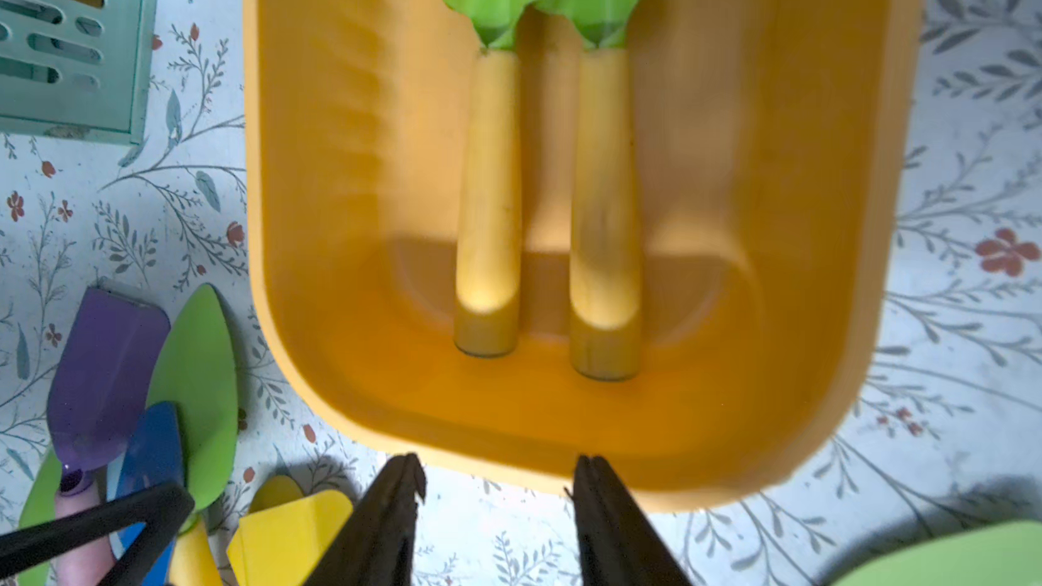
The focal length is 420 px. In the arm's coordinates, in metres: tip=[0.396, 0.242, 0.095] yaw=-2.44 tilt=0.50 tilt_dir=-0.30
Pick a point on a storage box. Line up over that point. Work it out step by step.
Storage box: pixel (319, 128)
Spot straight below the gripper: (541, 399)
Gap right in the picture ≈ -0.082 m
Gap up in the picture ≈ 0.084 m
Picture right, in the arm's axes = (cos(yaw), sin(yaw)) = (cos(-2.44), sin(-2.44)) = (-0.764, -0.645)
Picture up, in the arm's axes = (-sin(yaw), cos(yaw)) = (0.645, -0.764)
Move = gap right × picture right + gap up × picture up = -0.082 × (-0.764, -0.645) + 0.084 × (0.645, -0.764) = (0.117, -0.011) m
Goal = tip + move = (0.396, 0.242) + (0.117, -0.011) = (0.513, 0.231) m
Distance to move = √(0.117² + (-0.011)²) = 0.118 m
Lined up before moving (within 0.02 m)? 0.118 ≥ 0.02, so no
